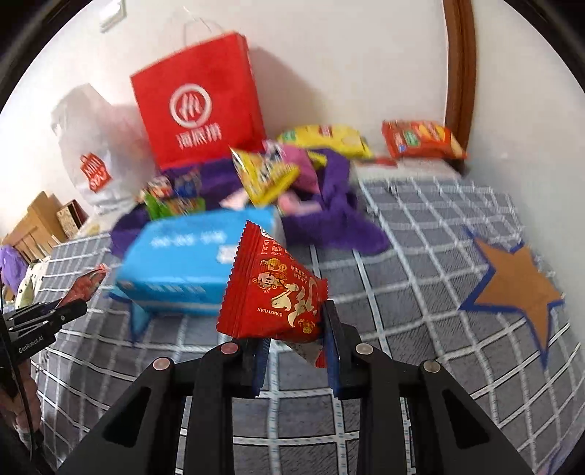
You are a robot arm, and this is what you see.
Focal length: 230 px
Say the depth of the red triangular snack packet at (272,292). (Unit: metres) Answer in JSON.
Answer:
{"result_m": 0.089}
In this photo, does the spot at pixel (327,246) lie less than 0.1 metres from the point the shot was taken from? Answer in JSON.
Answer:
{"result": false}
